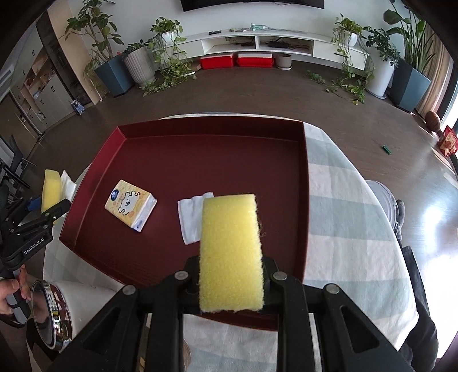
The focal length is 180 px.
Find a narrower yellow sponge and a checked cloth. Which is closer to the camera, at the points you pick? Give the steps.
Narrower yellow sponge: pixel (230, 251), depth ≈ 7.5 cm
Checked cloth: pixel (344, 228), depth ≈ 18.1 cm
Comparison: 7.5 < 18.1
Closer: narrower yellow sponge
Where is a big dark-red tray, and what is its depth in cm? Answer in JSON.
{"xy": [199, 159], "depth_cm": 25.7}
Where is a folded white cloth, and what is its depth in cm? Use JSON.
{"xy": [190, 219], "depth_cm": 20.9}
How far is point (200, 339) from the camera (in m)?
0.15
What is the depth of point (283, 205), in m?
0.20
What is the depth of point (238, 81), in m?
1.23
